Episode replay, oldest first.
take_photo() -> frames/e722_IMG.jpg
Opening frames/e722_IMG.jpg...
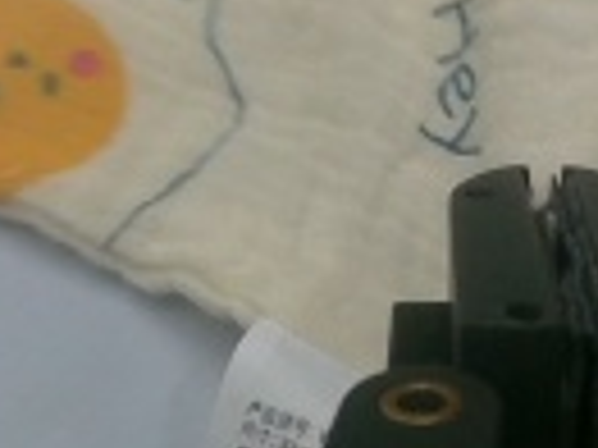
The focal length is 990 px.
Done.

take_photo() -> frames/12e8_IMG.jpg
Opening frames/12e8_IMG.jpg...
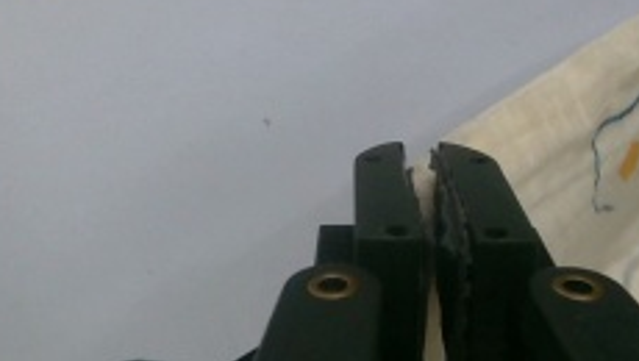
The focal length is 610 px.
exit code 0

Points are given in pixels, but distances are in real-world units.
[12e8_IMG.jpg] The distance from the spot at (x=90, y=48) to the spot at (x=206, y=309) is 11.8 cm.
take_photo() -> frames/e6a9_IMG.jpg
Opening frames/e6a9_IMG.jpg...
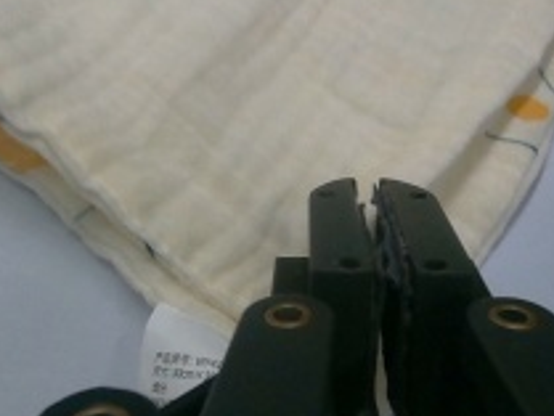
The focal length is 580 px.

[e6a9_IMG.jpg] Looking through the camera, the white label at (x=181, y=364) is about 9.3 cm away.
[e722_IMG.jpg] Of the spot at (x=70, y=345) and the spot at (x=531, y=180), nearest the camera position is the spot at (x=531, y=180).
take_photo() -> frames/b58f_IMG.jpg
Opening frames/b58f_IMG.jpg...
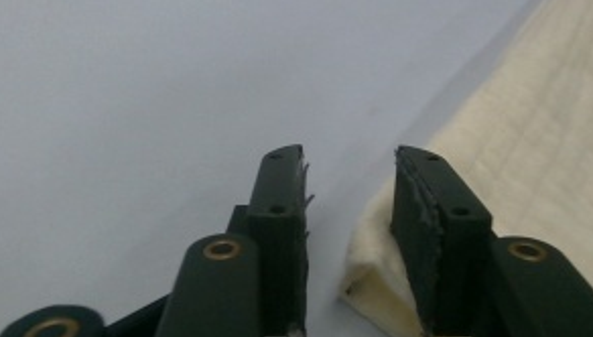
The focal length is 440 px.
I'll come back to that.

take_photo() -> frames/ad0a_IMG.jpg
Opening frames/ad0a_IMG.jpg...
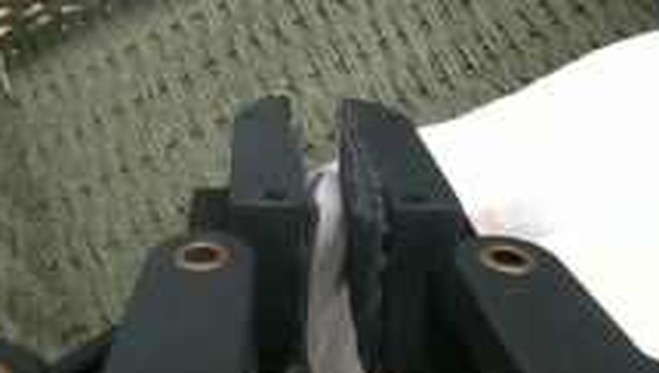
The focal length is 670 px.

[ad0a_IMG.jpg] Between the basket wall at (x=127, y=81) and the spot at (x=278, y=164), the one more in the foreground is the spot at (x=278, y=164).
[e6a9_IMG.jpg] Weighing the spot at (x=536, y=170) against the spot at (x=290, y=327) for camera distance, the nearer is the spot at (x=290, y=327).
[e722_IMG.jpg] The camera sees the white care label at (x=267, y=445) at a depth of 9.7 cm.
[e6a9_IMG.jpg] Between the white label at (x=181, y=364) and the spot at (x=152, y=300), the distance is 1.4 cm.
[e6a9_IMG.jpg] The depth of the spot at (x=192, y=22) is 15.1 cm.
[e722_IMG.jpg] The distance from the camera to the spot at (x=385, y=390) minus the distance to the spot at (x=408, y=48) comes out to -4.6 cm.
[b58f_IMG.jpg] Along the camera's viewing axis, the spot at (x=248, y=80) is 14.8 cm out.
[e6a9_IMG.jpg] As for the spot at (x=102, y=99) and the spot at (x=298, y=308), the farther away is the spot at (x=102, y=99).
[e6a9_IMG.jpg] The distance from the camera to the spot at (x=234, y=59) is 14.7 cm.
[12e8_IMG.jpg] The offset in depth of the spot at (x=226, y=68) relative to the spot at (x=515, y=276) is 13.4 cm.
